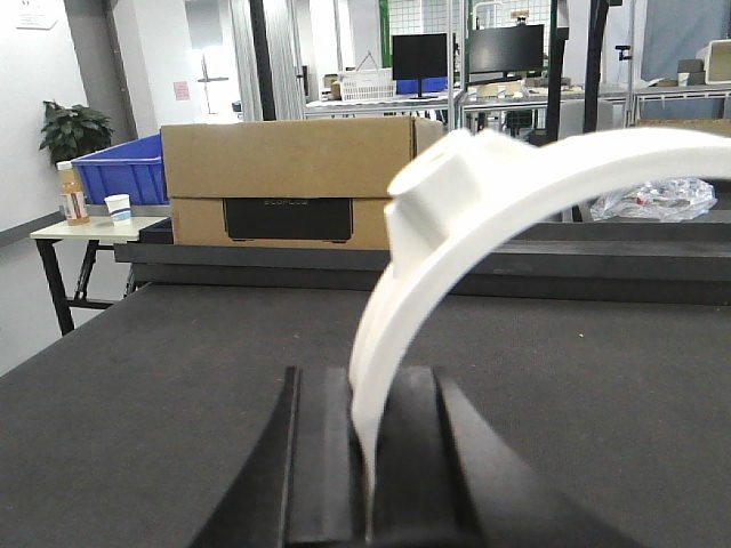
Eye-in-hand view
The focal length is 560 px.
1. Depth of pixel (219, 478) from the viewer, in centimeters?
56.9 centimeters or so.
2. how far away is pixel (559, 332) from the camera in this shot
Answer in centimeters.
About 80.1 centimeters.
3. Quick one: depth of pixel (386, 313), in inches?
Approximately 3.6 inches.
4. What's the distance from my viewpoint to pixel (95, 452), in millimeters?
622 millimeters.
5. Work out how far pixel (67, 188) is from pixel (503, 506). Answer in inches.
About 80.0 inches apart.
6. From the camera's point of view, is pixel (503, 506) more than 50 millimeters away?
Yes.
